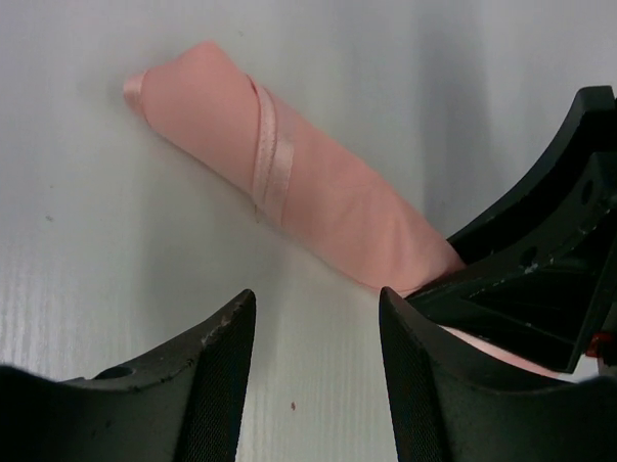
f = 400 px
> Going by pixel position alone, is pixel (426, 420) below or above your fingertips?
below
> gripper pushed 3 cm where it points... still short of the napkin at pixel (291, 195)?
yes
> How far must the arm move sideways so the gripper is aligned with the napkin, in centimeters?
left 1.0
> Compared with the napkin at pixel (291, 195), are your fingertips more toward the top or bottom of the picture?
bottom
